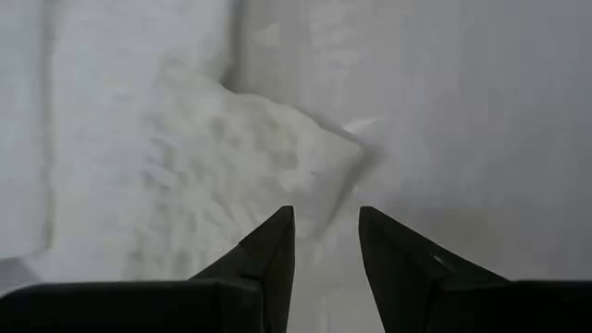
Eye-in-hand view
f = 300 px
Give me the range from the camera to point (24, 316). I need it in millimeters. Roughly 37 mm.
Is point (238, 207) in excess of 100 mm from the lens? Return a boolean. True
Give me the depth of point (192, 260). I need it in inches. Roughly 8.5 in.
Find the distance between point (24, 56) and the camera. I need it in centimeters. Roughly 34.2 cm.
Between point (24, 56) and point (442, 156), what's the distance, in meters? Roughly 0.451 m.
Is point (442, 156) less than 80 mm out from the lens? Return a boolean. False
